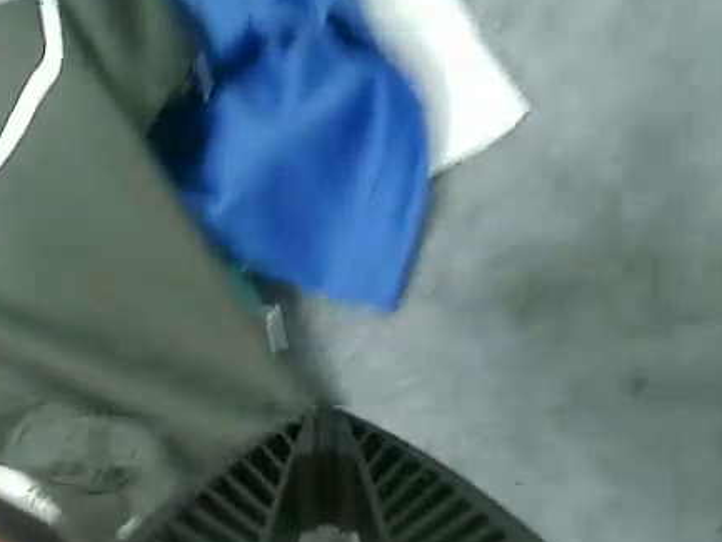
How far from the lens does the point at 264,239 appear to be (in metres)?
0.21

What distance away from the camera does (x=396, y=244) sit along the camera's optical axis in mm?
222

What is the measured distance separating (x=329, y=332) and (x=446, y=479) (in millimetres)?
124

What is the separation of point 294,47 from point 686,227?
0.414 ft

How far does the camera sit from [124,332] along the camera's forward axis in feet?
0.66

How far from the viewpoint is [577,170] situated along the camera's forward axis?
0.23 m

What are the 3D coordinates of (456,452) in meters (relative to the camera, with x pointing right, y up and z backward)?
(0.028, -0.053, -0.216)

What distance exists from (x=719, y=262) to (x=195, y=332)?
0.494 ft

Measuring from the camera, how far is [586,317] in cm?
21.9

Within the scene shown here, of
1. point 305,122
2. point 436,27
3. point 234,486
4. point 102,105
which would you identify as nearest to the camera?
point 234,486

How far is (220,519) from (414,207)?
138 millimetres

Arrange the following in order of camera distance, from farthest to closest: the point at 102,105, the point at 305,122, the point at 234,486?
the point at 305,122 > the point at 102,105 > the point at 234,486

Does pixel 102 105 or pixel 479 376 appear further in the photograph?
pixel 479 376

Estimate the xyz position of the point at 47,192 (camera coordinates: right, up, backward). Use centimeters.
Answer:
(-7.9, 2.0, -19.4)

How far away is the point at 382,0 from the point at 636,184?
9.9 centimetres

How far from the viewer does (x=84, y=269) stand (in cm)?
19.8

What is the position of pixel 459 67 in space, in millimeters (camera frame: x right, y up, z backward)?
(31, 64, -239)

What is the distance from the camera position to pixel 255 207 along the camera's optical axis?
0.21 metres

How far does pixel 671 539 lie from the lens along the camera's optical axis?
0.668 ft

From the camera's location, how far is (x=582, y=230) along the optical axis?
22.4 cm

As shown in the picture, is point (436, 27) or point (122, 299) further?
point (436, 27)

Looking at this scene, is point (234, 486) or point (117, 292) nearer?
point (234, 486)

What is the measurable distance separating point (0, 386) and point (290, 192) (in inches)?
3.61
